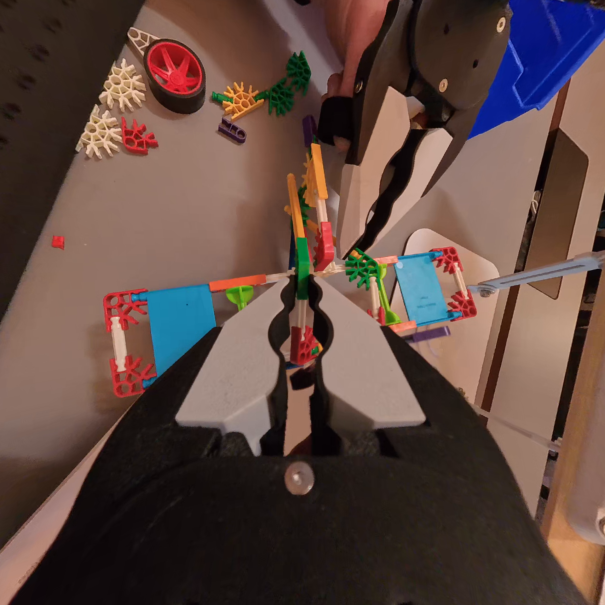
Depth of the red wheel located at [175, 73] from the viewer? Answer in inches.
That's 8.0 inches.

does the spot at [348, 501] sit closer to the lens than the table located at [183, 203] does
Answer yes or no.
yes

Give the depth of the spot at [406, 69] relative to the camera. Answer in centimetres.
The depth is 13.7 centimetres.

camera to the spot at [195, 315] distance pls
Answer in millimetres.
Depth: 161 millimetres.

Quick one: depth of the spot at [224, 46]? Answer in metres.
0.225 metres or so.

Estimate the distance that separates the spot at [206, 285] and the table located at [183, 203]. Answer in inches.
The distance is about 3.8 inches.

